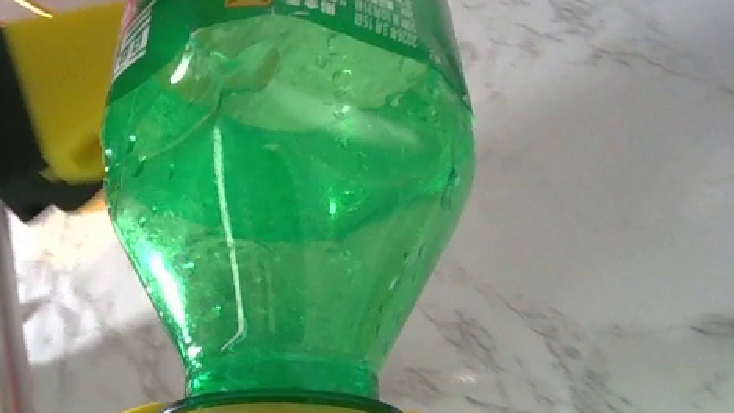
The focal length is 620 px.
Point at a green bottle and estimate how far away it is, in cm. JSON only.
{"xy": [288, 147], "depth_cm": 7.8}
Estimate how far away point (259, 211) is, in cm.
7.7
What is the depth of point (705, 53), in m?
0.26
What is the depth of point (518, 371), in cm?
22.5
